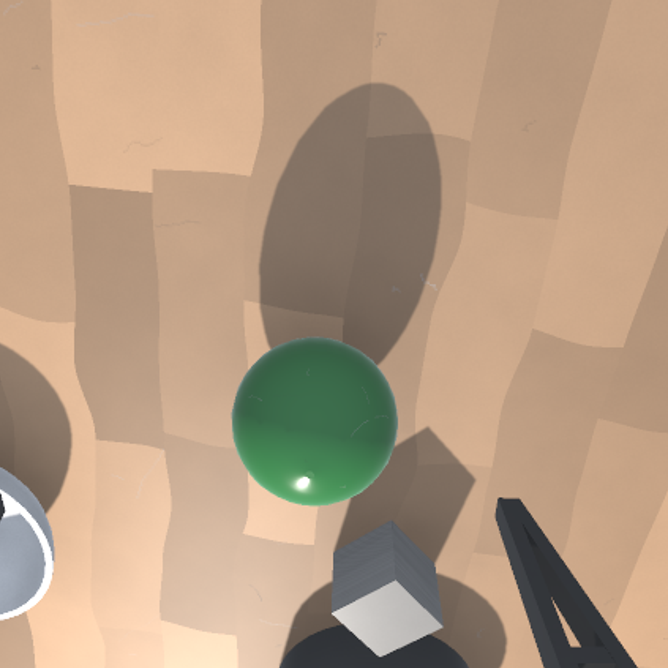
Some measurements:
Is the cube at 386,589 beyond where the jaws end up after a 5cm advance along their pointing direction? yes
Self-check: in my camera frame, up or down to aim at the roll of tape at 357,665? down
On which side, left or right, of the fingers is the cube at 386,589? right
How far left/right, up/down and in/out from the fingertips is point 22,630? 12.7cm to the left / 21.0cm down / 13.4cm forward
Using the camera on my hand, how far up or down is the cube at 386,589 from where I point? 13.1cm down
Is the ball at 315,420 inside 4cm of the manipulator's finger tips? no
